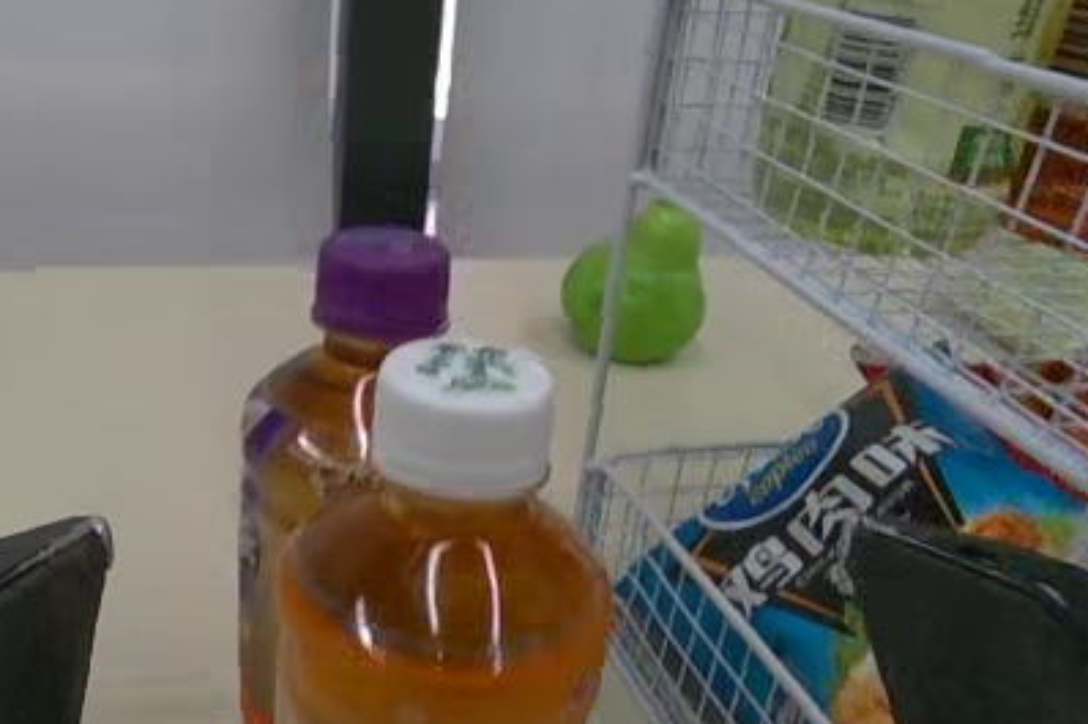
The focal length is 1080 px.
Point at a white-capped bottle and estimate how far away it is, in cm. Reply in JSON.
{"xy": [436, 708], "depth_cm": 17.9}
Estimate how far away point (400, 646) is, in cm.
18.0
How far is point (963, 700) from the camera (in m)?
0.083
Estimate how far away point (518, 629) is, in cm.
18.1
